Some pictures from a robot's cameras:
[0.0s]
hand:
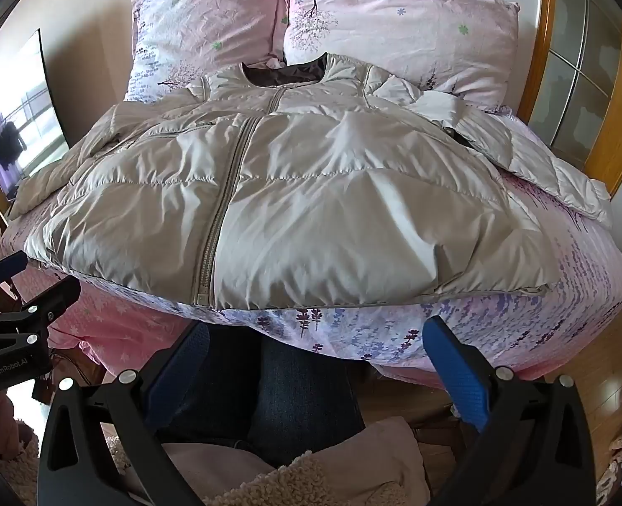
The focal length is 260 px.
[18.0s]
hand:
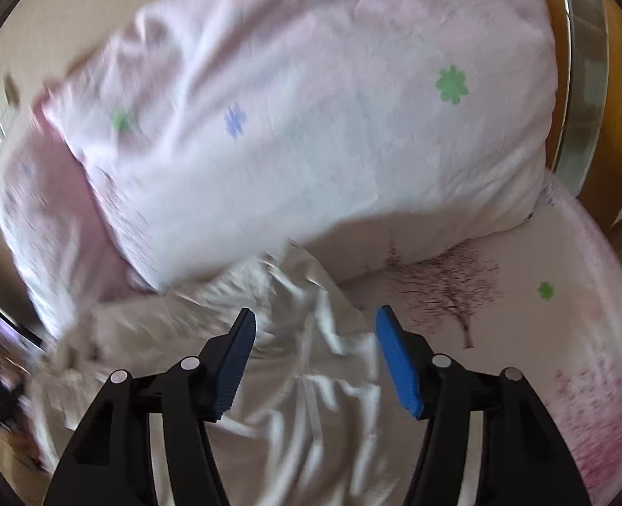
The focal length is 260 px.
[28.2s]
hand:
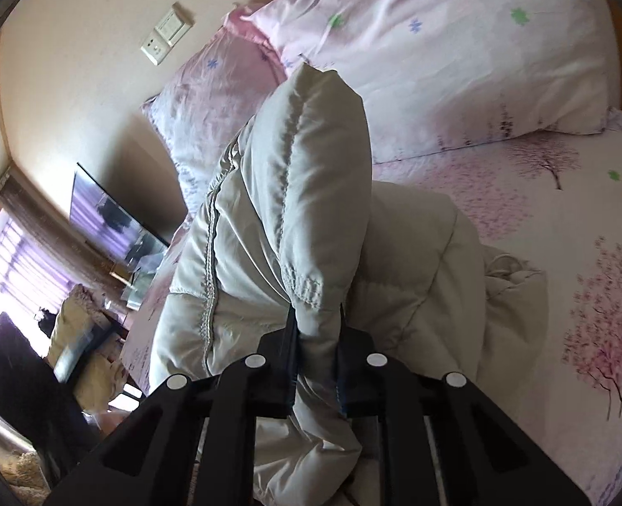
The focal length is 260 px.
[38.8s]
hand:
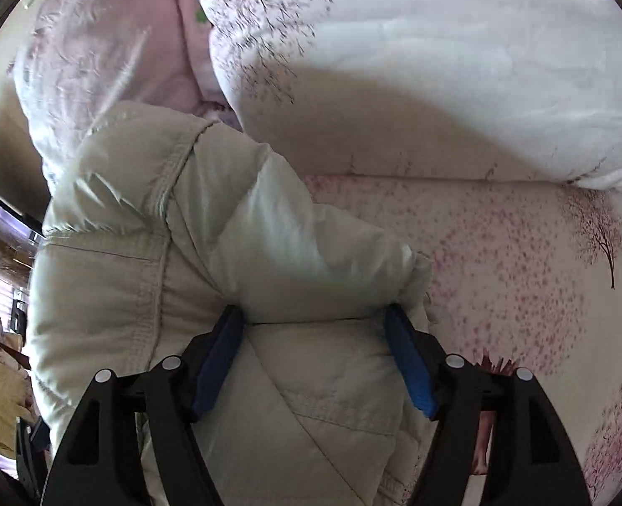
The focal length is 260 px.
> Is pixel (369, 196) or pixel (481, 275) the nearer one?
pixel (481, 275)
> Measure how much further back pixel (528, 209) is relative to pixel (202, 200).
7 centimetres
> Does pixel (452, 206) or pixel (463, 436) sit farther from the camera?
pixel (452, 206)
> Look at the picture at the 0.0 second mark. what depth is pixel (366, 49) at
37 centimetres
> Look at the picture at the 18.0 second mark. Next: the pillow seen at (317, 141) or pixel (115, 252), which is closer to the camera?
the pillow seen at (317, 141)
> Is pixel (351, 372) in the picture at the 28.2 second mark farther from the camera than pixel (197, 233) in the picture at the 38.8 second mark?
no
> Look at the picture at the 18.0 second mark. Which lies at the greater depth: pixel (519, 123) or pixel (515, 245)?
pixel (515, 245)
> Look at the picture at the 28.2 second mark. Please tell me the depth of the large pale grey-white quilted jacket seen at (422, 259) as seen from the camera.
12 centimetres
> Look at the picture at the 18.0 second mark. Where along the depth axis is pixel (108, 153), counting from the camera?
16 centimetres
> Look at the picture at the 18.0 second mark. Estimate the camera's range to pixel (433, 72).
10 centimetres
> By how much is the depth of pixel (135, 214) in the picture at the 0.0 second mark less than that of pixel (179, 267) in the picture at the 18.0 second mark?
12 centimetres
